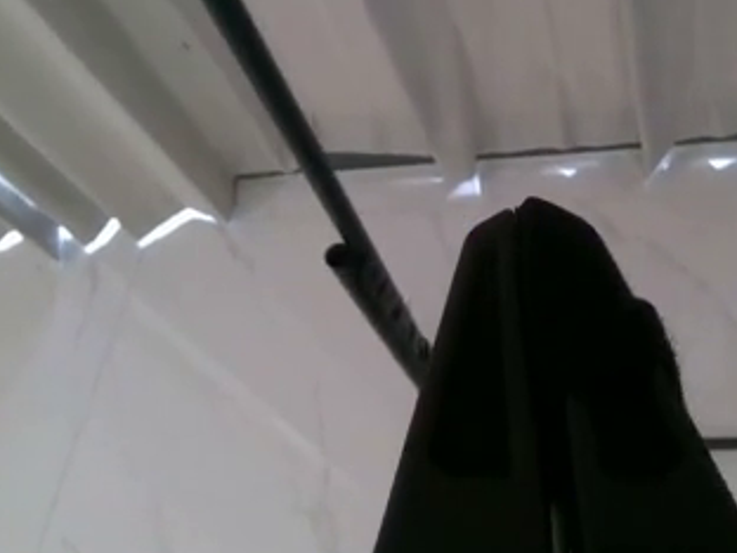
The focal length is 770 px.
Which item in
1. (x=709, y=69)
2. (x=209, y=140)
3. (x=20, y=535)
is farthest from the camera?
(x=209, y=140)

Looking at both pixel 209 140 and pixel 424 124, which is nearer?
pixel 424 124

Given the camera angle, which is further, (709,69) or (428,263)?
(428,263)

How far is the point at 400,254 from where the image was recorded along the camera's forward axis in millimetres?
1572

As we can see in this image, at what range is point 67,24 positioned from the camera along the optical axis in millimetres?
1323

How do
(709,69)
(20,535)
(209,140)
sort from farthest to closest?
(209,140), (20,535), (709,69)

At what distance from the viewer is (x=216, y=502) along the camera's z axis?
1429 mm

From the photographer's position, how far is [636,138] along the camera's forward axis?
1.475 m

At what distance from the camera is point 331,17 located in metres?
1.327

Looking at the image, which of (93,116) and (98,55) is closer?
(98,55)

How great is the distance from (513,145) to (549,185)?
0.118 m

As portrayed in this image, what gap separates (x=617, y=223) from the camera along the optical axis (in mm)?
1440

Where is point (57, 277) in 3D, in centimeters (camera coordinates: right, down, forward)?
(-69.3, 0.1, 181.8)

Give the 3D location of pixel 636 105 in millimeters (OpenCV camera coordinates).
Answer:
(494, -314, 1345)

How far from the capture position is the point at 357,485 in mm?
1358

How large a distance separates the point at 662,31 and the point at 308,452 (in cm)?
97.7

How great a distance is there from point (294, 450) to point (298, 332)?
0.242 meters

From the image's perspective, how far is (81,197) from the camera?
1747 mm

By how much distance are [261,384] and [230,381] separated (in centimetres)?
6.6

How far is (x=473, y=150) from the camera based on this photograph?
5.145 feet

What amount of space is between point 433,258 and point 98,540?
0.812m

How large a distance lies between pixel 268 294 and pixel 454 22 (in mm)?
670

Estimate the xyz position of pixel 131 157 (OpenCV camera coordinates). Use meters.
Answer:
(-0.482, -0.248, 1.638)
